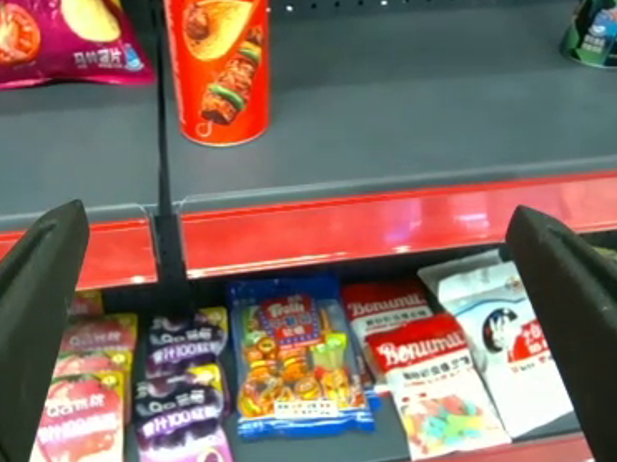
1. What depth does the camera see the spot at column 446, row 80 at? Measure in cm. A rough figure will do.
48 centimetres
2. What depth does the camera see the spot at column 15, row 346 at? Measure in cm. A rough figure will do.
9 centimetres
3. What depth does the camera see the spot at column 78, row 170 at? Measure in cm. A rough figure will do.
35 centimetres
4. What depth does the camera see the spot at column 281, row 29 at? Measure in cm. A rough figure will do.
55 centimetres
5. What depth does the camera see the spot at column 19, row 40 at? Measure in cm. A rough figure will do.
41 centimetres
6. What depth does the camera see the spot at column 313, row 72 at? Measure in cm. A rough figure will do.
48 centimetres
